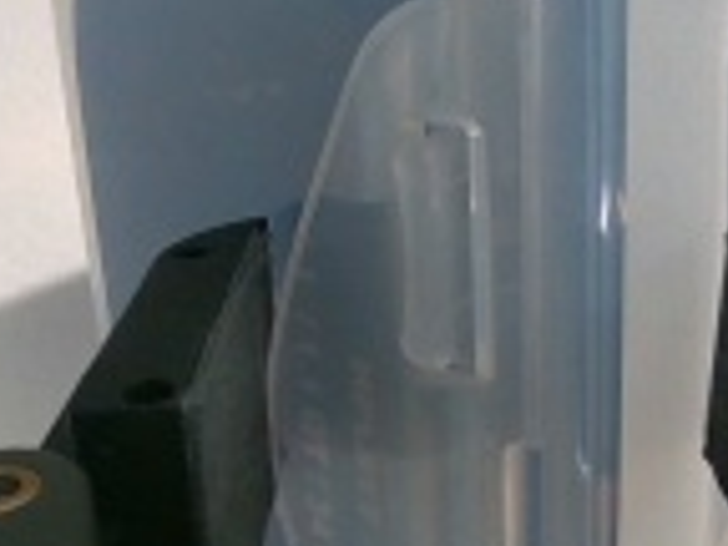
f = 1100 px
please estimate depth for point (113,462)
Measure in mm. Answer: 80
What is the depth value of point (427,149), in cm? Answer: 10.1
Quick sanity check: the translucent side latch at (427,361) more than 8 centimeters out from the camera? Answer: yes
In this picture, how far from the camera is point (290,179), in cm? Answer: 12.5
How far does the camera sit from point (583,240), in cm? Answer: 9.5
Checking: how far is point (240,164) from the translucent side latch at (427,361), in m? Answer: 0.039
